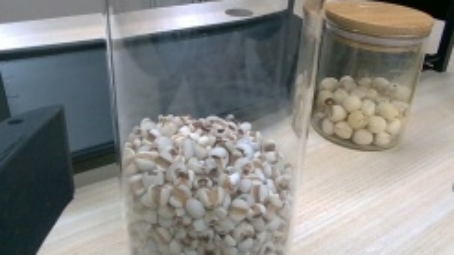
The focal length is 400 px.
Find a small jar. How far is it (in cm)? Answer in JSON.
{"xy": [375, 32], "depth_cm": 28.7}
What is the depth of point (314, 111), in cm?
34.0
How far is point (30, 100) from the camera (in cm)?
33.0
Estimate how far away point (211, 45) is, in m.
0.110
